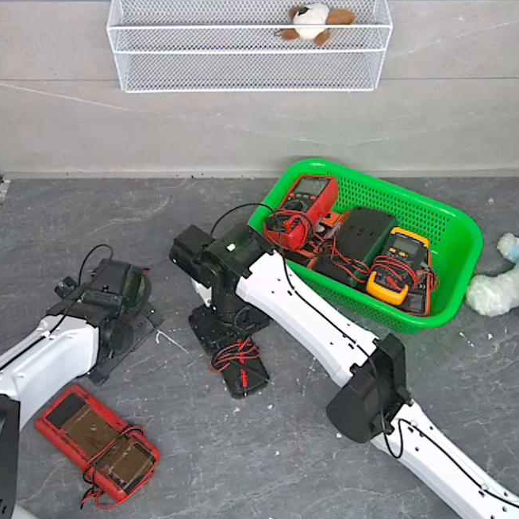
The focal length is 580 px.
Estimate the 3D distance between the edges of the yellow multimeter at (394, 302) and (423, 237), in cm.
13.4
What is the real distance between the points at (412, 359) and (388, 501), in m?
0.23
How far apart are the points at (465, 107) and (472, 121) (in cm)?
4.3
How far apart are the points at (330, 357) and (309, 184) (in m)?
0.47
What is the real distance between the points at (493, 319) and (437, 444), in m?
0.38
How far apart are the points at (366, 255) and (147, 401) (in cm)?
43.7
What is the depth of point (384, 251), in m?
0.99
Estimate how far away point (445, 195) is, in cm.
120.1
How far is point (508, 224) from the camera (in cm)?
114.6
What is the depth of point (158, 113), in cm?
115.2
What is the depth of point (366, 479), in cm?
84.3
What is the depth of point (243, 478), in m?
0.84
